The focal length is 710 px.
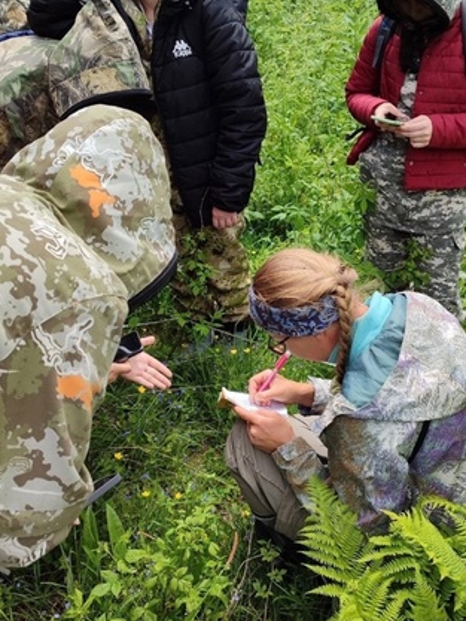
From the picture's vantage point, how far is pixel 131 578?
2.34 meters

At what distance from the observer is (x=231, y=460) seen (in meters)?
2.46

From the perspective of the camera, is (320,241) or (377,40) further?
(320,241)

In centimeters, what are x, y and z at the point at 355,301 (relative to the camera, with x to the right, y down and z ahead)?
(36, -3, 207)

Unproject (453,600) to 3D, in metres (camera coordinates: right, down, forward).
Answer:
(0.68, 0.90, 2.21)

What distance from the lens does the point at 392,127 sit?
3063 millimetres

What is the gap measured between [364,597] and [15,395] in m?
1.11

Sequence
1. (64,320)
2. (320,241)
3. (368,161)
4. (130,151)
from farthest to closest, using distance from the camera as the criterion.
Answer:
(320,241) > (368,161) > (130,151) > (64,320)

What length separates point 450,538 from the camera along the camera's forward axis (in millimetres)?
1974

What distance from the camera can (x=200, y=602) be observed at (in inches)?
87.1

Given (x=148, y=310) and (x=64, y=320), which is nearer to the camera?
(x=64, y=320)

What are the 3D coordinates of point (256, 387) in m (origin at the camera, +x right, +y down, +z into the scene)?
(0.09, 0.27, 2.51)

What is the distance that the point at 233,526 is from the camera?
266cm

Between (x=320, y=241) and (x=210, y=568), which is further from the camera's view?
(x=320, y=241)

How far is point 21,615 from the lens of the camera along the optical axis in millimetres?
2414

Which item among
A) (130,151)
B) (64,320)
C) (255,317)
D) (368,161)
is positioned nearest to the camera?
(64,320)

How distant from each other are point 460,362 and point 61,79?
176 cm

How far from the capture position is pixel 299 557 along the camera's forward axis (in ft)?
8.32

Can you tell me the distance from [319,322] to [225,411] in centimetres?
123

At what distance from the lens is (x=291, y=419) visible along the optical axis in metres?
2.51

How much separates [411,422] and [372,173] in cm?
173

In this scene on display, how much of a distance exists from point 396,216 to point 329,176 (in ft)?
4.39

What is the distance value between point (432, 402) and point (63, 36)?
2.17 metres
